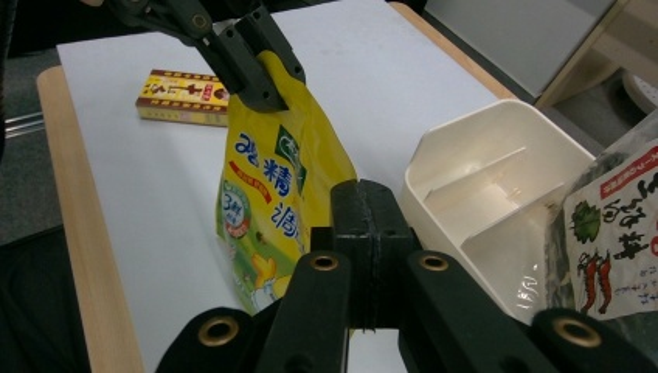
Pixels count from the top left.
> Which is closest to the camera between point x=632, y=50 and point x=241, y=44?
a. point x=632, y=50
b. point x=241, y=44
b
> Pick the nearer of point x=376, y=17 and point x=380, y=98.
a. point x=380, y=98
b. point x=376, y=17
a
> Depth reading at point x=72, y=53?
a. 0.594 meters
b. 0.848 meters
c. 0.416 meters
d. 1.211 meters
c
> Tell me how far into the scene point x=317, y=97 sits, measured from the camera.
a. 2.631 meters
b. 0.428 meters
c. 1.436 meters
d. 0.784 meters
b
> how far is point x=72, y=53 from point x=308, y=106 in real life
a. 0.437 meters
b. 0.226 meters
a
